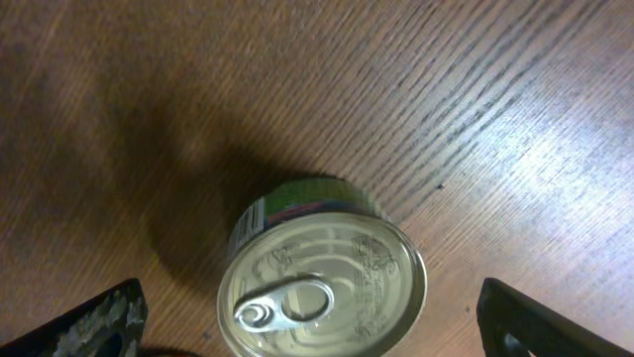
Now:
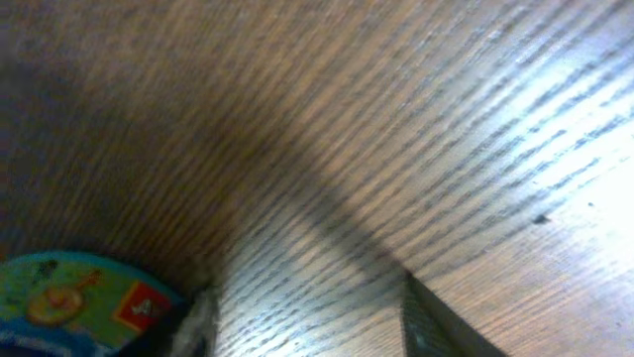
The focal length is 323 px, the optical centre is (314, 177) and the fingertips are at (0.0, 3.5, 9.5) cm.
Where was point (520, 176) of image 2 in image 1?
[423, 161]
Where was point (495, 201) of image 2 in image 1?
[412, 178]
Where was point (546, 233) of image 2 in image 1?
[444, 195]
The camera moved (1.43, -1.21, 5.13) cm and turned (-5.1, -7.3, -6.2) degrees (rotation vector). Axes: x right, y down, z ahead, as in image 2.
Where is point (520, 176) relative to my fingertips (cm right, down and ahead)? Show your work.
In image 1: (423, 161)
Lens distortion: small
Corrected for the turn = (423, 161) rotated by (5.1, 7.3, 6.2) degrees = (475, 145)
Parallax in x = 475 - 520 = -45 px
Pixels from centre = 475 - 314 = 161 px
Depth = (focal length * move right - pixels from centre * move ahead) / parallax = (323 * 1.43 - 161 * 5.13) / (-45) = (461.89 - 825.93) / (-45) = -364.04 / (-45) = 8.1 cm
Right of the camera = (x - centre x) * depth / focal length = (520 - 314) * 8.1 / 323 = 5.2 cm
Down from the camera = (y - centre y) * depth / focal length = (176 - 177) * 8.1 / 323 = 0.0 cm
Offset = (right, down, depth) - fingertips = (5.2, 0.0, 8.1) - (0.0, 3.5, 9.5) = (5.2, -3.5, -1.4) cm
Would closing now pinch that exact spot? no
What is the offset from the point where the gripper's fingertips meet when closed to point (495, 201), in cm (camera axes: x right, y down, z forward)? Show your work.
In image 1: (412, 178)
Lens distortion: small
Corrected for the turn = (412, 178) rotated by (5.1, 7.3, 6.2) degrees = (460, 162)
Parallax in y = 162 - 201 = -39 px
Pixels from centre = 162 - 177 = -15 px
Depth = (focal length * move down - pixels from centre * move ahead) / parallax = (323 * (-1.21) - (-15) * 5.13) / (-39) = (-390.83 - (-76.95)) / (-39) = -313.88 / (-39) = 8.0 cm
Right of the camera = (x - centre x) * depth / focal length = (495 - 314) * 8.0 / 323 = 4.5 cm
Down from the camera = (y - centre y) * depth / focal length = (201 - 177) * 8.0 / 323 = 0.6 cm
Offset = (right, down, depth) - fingertips = (4.5, 0.6, 8.0) - (0.0, 3.5, 9.5) = (4.5, -2.9, -1.5) cm
Would closing now pinch that exact spot? no
